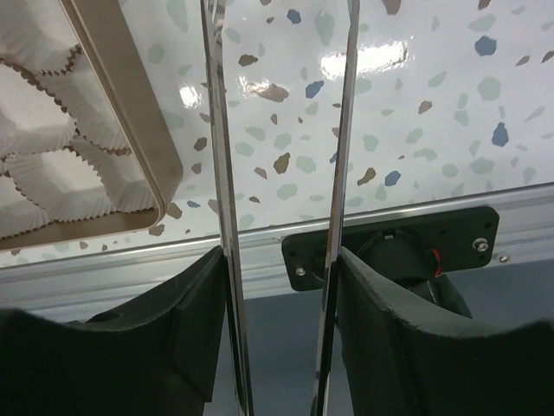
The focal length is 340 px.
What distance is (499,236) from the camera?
0.324 metres

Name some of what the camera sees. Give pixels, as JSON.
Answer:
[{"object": "tong blades", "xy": [218, 173]}]

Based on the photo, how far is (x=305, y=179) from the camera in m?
0.295

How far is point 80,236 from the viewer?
0.269 metres

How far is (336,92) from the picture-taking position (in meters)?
0.251

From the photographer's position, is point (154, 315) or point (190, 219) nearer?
point (154, 315)

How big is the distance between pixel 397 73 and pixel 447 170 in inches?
3.83

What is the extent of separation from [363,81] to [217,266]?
0.618ft

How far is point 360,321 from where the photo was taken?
9.7 cm

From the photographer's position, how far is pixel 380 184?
0.975ft

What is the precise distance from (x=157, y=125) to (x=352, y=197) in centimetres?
17.1

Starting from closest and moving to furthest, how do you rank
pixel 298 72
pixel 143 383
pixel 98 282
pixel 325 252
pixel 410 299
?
pixel 143 383
pixel 410 299
pixel 298 72
pixel 325 252
pixel 98 282

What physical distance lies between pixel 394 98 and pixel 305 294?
0.219 metres

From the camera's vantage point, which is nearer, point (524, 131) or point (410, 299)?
point (410, 299)

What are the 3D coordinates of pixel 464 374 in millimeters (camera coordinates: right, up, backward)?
(26, -23, -49)

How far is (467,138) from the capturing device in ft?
0.893

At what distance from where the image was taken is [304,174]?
0.292 metres

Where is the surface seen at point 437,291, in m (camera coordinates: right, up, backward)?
(0.110, -0.056, -0.242)
